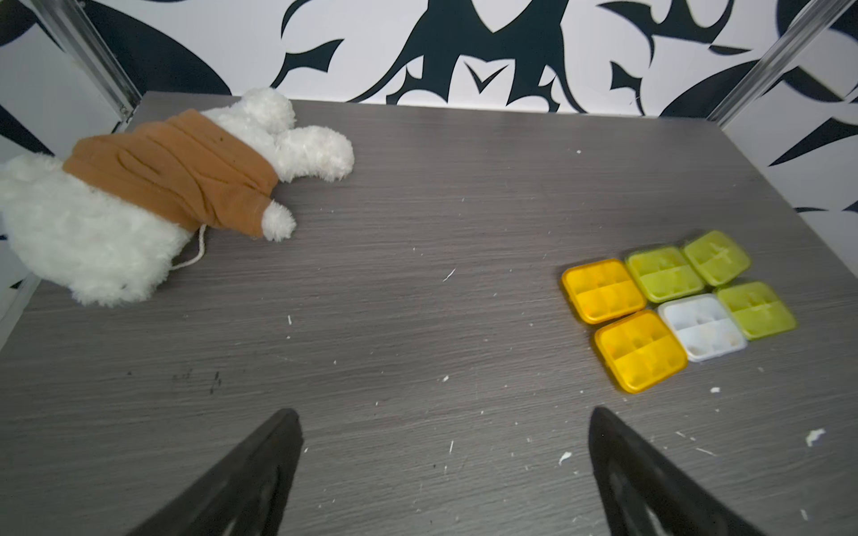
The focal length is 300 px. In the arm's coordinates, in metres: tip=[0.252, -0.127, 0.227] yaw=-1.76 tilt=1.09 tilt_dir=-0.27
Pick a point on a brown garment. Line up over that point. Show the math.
Brown garment: at (180, 168)
Going straight down, the gripper lands at: (402, 465)
Error right in the picture ≈ -0.238 m
Error up in the picture ≈ 0.227 m
Picture right, in the arm's axes = (cos(yaw), sin(yaw)) = (cos(-1.76), sin(-1.76)) = (-0.188, -0.982)
Picture up, in the arm's axes = (-sin(yaw), cos(yaw)) = (0.982, -0.188)
Move = error right × picture right + error up × picture up = -0.238 × (-0.188, -0.982) + 0.227 × (0.982, -0.188) = (0.268, 0.191) m
Goal = tip + move = (0.252, -0.127) + (0.268, 0.191) = (0.520, 0.064) m
Length of the move = √(0.268² + 0.191²) = 0.329 m
Lined up before moving (within 0.02 m)? 0.329 ≥ 0.02, so no
